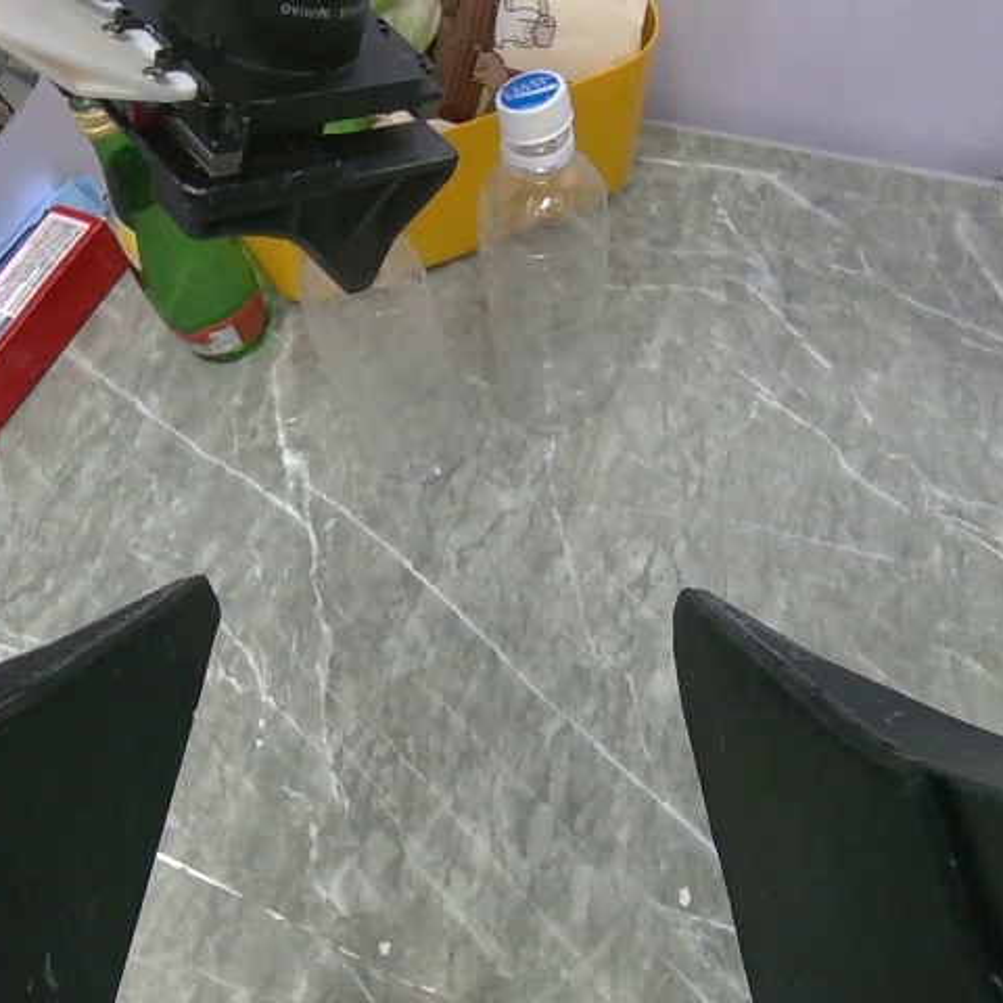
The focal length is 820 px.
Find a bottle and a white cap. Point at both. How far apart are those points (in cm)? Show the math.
Bottle: at (544, 197), depth ~ 36.1 cm
White cap: at (533, 105), depth ~ 32.7 cm
Offset across the image ~ 2.6 cm
Depth offset = 36.1 - 32.7 = 3.4 cm
Total distance = sqrt(offset across the image**2 + depth offset**2) = sqrt(2.6**2 + 3.4**2) = 4.3 cm
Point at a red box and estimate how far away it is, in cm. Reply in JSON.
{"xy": [42, 293], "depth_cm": 55.6}
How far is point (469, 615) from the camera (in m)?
0.46
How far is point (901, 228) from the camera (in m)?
0.55
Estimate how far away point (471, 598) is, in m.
0.46
